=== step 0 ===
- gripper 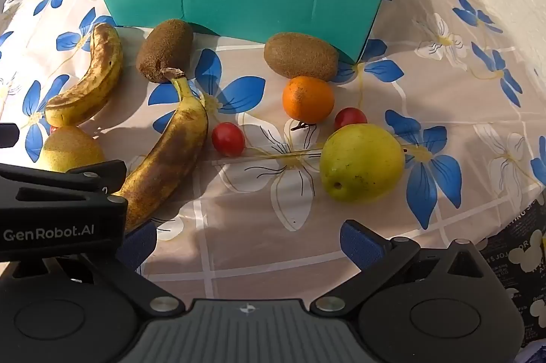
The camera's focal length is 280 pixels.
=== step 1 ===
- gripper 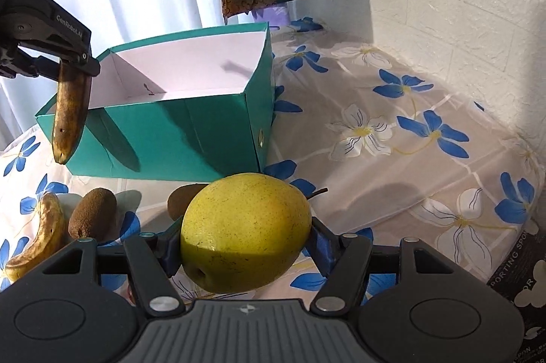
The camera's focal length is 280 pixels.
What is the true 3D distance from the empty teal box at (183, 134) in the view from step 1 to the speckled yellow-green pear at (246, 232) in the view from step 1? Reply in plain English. The distance from the empty teal box at (183, 134) in the view from step 1 to the speckled yellow-green pear at (246, 232) in the view from step 1 is 16.8 centimetres.
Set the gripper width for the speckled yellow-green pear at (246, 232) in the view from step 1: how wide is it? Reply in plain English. The true width of the speckled yellow-green pear at (246, 232) in the view from step 1 is 5.3 centimetres.
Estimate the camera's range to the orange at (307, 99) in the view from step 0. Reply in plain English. The distance from the camera to the orange at (307, 99) in the view from step 0 is 20.7 centimetres.
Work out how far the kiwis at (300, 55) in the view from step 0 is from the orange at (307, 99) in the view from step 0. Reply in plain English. The vector from the kiwis at (300, 55) in the view from step 0 to the orange at (307, 99) in the view from step 0 has a length of 4.5 centimetres.
